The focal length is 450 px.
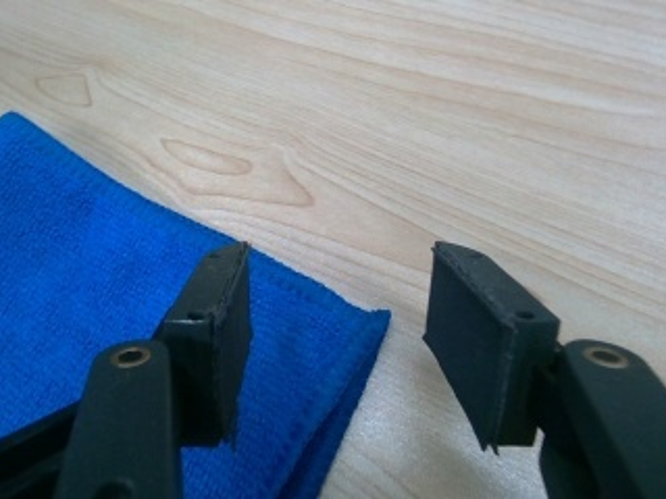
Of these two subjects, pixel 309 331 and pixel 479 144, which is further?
pixel 479 144

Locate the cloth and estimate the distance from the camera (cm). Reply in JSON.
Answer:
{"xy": [69, 312], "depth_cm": 12.3}

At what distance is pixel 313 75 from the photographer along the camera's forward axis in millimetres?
172

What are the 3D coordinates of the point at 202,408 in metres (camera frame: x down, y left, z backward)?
(0.025, 0.020, -0.068)

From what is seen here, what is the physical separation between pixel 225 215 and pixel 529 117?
0.356ft

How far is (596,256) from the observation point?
0.135 metres

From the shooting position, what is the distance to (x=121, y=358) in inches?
2.56

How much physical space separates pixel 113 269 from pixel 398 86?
4.61 inches

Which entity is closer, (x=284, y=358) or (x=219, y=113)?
(x=284, y=358)

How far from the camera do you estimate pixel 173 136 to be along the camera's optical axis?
0.160 m

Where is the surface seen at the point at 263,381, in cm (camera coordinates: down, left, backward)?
(2.8, 1.5, -9.6)

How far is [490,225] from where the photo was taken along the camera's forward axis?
0.140 metres

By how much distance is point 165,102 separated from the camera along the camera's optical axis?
16.8cm

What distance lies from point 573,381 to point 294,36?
6.52 inches

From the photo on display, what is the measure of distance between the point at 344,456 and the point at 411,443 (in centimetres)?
1.7

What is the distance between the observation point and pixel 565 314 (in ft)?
0.417

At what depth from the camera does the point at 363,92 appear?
167mm

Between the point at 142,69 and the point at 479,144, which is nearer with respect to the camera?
the point at 479,144
